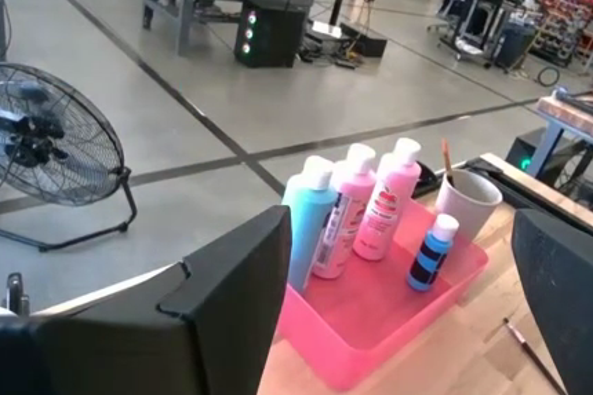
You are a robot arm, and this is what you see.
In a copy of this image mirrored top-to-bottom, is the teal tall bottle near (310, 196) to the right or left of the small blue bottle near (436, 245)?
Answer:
left
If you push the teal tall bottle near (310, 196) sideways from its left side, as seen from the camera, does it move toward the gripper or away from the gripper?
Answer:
toward the gripper
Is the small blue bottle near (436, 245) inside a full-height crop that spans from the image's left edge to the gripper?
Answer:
no
